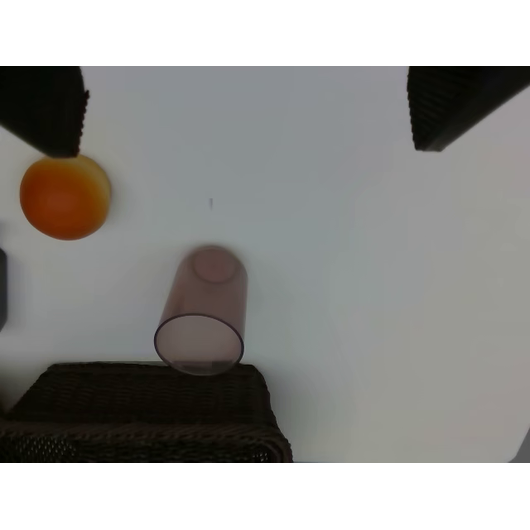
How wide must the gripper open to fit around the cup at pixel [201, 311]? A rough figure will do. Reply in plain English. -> Side to side, the width of the cup at pixel [201, 311] is about 7cm.
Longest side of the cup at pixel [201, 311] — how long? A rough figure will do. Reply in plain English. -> The estimated length of the cup at pixel [201, 311] is 12cm.
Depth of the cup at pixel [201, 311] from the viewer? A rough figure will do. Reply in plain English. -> The cup at pixel [201, 311] sits 32cm from the camera.
